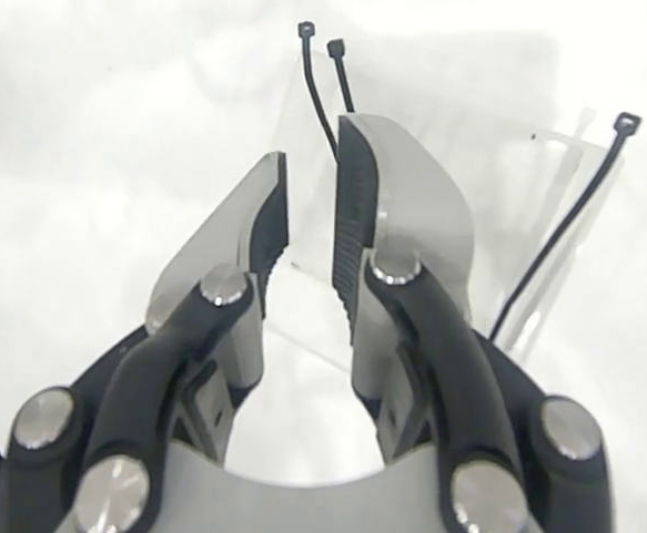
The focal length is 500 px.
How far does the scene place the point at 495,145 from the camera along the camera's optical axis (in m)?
0.167

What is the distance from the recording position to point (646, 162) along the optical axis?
0.506 ft

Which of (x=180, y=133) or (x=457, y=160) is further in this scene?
(x=180, y=133)

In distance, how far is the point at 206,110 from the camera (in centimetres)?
19.9

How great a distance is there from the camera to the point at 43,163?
241 mm

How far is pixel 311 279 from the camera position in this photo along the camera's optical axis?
0.208 metres

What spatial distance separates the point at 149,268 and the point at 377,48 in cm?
14.5

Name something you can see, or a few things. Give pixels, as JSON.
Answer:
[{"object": "clear plastic holder", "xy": [516, 155]}]

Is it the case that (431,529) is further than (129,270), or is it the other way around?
(129,270)

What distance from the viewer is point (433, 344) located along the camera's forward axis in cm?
8.2

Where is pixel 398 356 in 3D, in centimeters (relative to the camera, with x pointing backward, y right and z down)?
(-8.7, 1.2, 1.3)

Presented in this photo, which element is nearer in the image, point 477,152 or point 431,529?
point 431,529

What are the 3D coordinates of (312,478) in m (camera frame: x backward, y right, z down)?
(-0.237, -0.005, 0.085)

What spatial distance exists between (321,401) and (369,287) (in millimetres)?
143

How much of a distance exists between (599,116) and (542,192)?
3.0 centimetres

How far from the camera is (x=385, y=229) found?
98mm

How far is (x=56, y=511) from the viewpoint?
0.069 meters

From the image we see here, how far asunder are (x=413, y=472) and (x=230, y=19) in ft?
0.575
